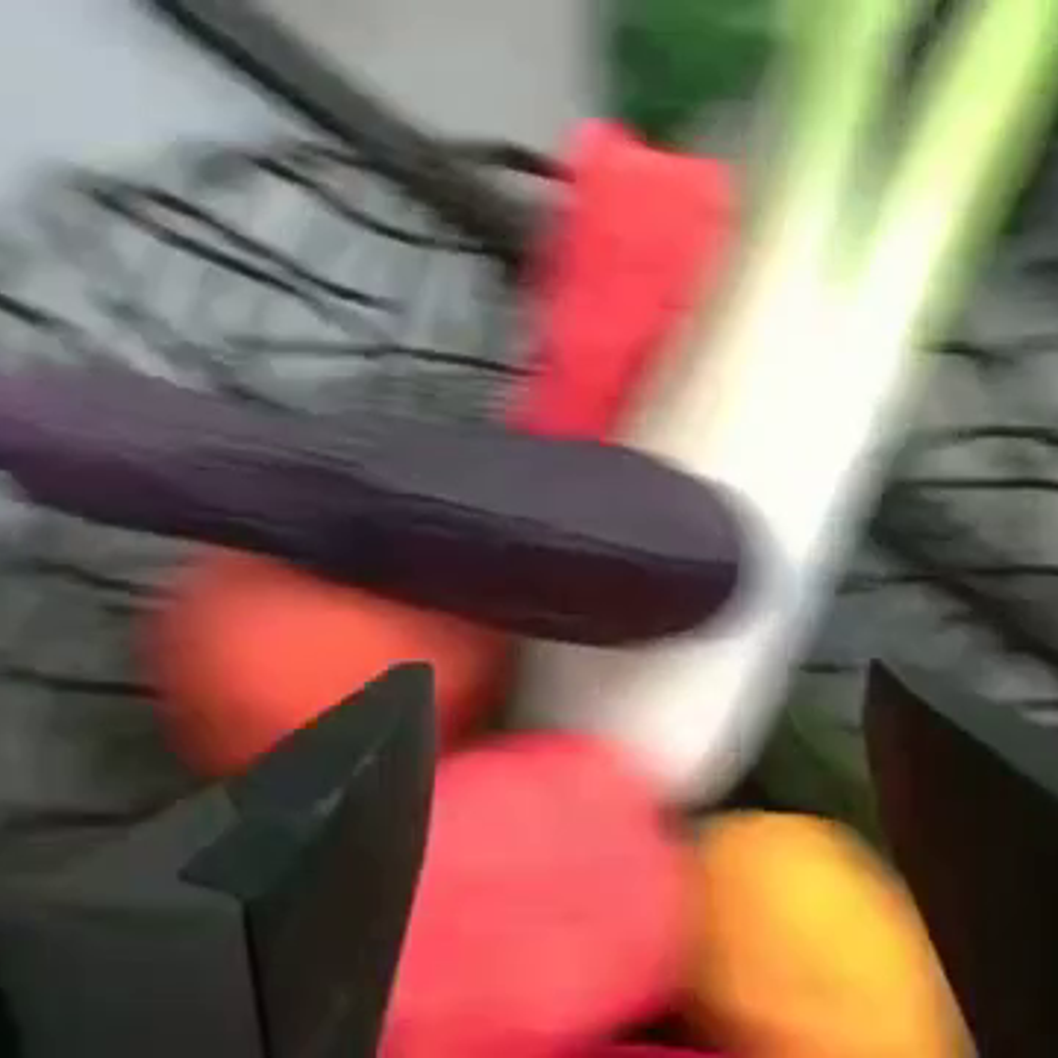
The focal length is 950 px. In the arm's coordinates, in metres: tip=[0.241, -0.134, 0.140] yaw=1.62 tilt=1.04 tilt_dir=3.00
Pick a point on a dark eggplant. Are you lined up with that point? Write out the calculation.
Dark eggplant: at (321, 501)
Where the gripper would land if lowered straight down: (485, 881)
Gap right in the image ≈ -0.039 m
Gap up in the image ≈ 0.058 m
Image right, in the arm's axes = (cos(yaw), sin(yaw)) = (cos(1.62), sin(1.62)) = (-0.049, 0.999)
Image up, in the arm's axes = (-sin(yaw), cos(yaw)) = (-0.999, -0.049)
Move = gap right · image right + gap up · image up = -0.039 · (-0.049, 0.999) + 0.058 · (-0.999, -0.049) = (-0.056, -0.042) m
Target = tip + move = (0.241, -0.134) + (-0.056, -0.042) = (0.185, -0.176) m
Distance to move = √((-0.056)² + (-0.042)²) = 0.070 m
Lined up (within 0.02 m)? 0.070 ≥ 0.02, so no
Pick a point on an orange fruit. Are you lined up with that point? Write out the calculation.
Orange fruit: at (803, 941)
Where the gripper would land if lowered straight down: (485, 881)
Gap right in the image ≈ 0.073 m
Gap up in the image ≈ -0.001 m
Image right, in the arm's axes = (cos(yaw), sin(yaw)) = (cos(1.62), sin(1.62)) = (-0.049, 0.999)
Image up, in the arm's axes = (-sin(yaw), cos(yaw)) = (-0.999, -0.049)
Move = gap right · image right + gap up · image up = 0.073 · (-0.049, 0.999) + (-0.001) · (-0.999, -0.049) = (-0.003, 0.073) m
Target = tip + move = (0.241, -0.134) + (-0.003, 0.073) = (0.238, -0.061) m
Distance to move = √((-0.003)² + 0.073²) = 0.073 m
Lined up (within 0.02 m)? 0.073 ≥ 0.02, so no
